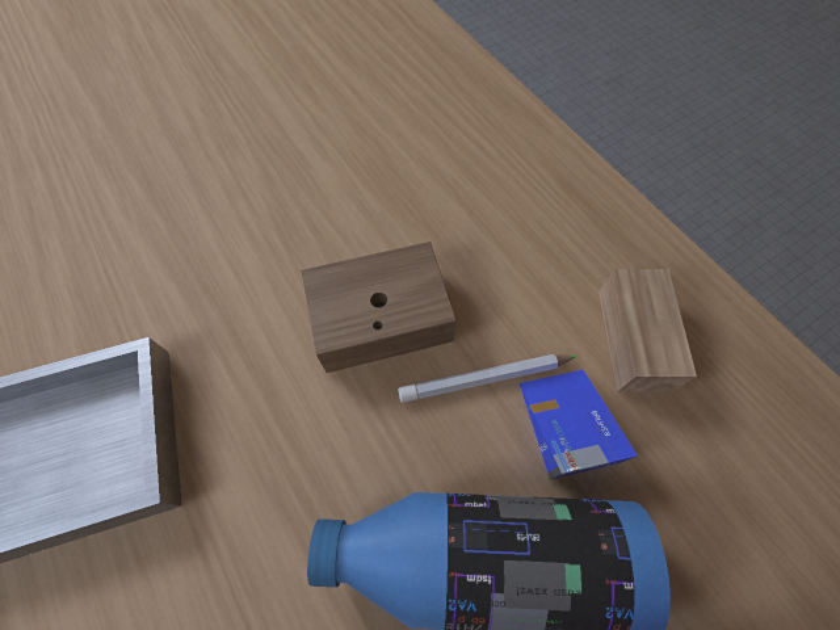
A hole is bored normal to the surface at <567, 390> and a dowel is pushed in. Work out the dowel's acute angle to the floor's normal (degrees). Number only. 24
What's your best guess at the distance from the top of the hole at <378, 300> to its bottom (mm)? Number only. 14
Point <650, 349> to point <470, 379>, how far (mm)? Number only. 108
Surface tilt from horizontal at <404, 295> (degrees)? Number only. 0
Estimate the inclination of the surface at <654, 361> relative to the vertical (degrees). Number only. 90
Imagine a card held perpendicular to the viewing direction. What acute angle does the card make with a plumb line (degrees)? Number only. 64
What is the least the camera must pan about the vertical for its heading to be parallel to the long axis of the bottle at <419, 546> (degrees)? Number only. 87
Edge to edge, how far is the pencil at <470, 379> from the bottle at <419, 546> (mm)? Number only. 59
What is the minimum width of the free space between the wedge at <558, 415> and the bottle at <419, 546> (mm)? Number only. 13
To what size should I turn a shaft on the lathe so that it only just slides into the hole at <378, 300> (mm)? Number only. 11
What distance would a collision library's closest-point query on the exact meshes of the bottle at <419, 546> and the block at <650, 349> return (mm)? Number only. 69
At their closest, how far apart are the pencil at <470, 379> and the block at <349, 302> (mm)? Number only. 23
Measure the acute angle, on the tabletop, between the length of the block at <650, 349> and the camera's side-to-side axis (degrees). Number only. 90
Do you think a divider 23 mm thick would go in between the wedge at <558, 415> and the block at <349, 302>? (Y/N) Y
